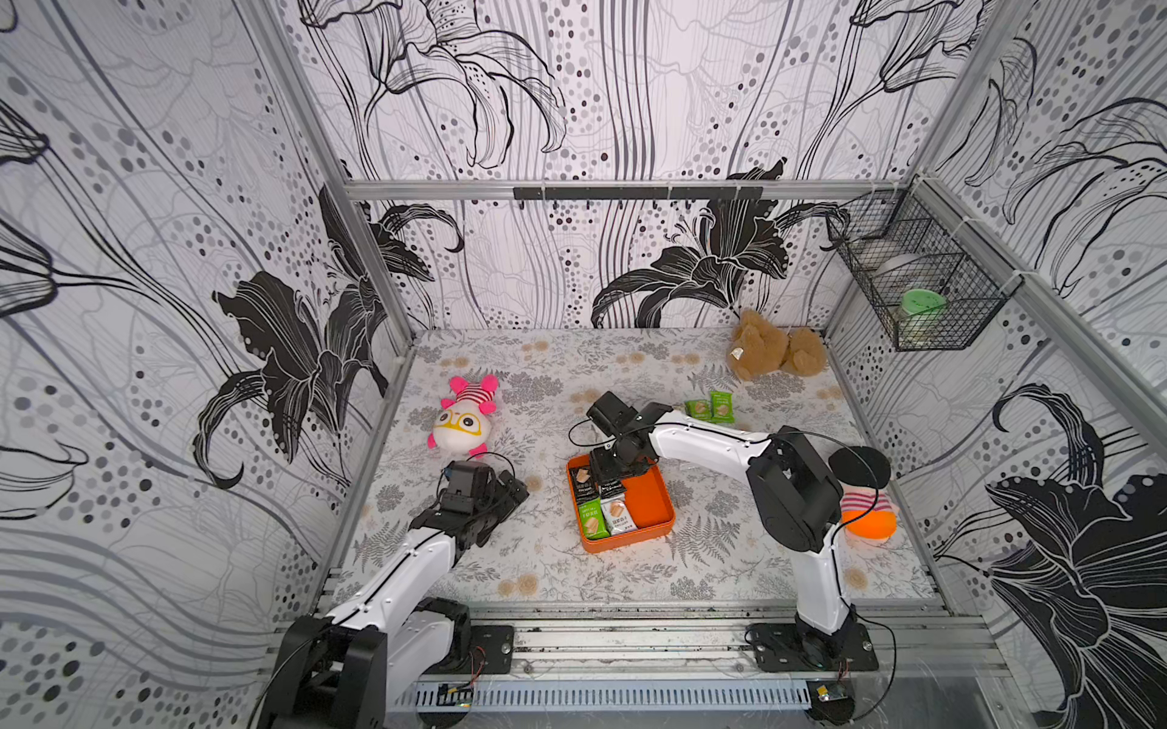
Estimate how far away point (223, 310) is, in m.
0.655
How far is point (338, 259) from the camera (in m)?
0.954
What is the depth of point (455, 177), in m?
0.932
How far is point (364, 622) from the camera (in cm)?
44.0
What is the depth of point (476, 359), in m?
1.181
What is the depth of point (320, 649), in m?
0.445
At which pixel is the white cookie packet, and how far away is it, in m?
(620, 520), 0.871 m
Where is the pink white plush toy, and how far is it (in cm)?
(462, 423), 96.0 cm
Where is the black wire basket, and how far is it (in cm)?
(932, 287), 83.1 cm
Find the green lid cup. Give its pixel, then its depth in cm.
(919, 313), 73.0 cm
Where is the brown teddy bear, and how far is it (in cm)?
(760, 349), 106.9 cm
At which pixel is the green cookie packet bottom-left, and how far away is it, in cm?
(594, 520), 87.0 cm
